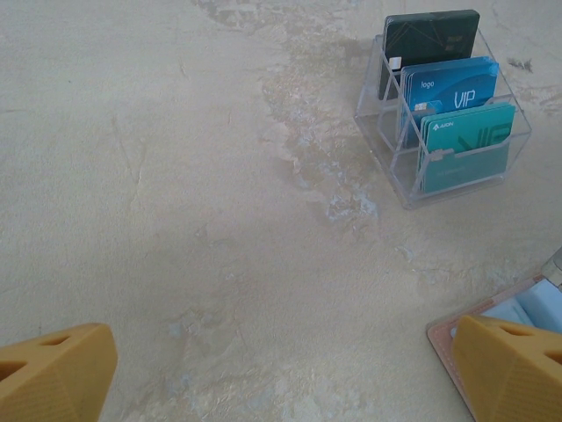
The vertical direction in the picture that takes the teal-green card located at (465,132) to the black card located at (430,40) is up.
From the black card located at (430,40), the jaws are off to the left as seen in the photo.
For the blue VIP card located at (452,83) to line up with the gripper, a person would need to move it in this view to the left.
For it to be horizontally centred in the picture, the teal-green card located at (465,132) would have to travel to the left.
